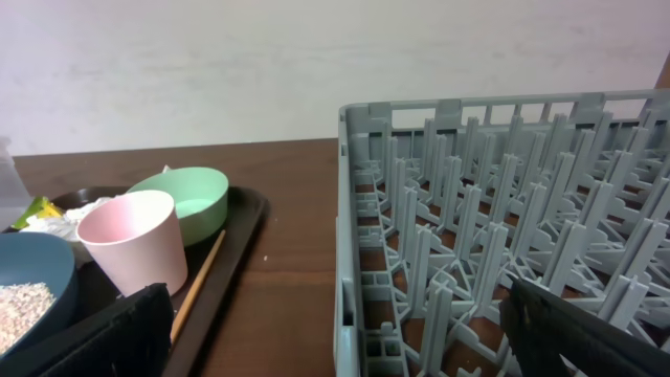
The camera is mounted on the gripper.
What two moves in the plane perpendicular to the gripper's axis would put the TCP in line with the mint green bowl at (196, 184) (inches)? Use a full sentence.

The gripper should go 6.9 inches to the left and 4.2 inches down.

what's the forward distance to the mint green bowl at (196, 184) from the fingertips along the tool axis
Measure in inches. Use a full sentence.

The mint green bowl at (196, 184) lies ahead of the gripper tips, along the gripper axis, by 12.7 inches.

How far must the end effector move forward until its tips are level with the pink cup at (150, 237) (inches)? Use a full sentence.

The gripper's remaining advance to be level with the pink cup at (150, 237) is 5.9 inches.

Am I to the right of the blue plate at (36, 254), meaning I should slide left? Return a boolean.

true

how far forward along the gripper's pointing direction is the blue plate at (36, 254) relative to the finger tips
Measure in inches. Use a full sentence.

The approach depth from the fingertips to the blue plate at (36, 254) is about 7.7 inches.

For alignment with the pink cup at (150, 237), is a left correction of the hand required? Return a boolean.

true

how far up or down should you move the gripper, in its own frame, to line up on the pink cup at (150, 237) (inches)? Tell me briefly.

Move 2.9 inches down.

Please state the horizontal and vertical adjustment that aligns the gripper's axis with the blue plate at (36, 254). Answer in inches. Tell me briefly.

You'd move 11.4 inches to the left and 4.9 inches down.

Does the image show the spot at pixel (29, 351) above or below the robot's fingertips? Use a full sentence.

In the image, the spot at pixel (29, 351) is below the robot's fingertips.

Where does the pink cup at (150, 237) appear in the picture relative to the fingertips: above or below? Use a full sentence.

In the picture, the pink cup at (150, 237) is above the fingertips.

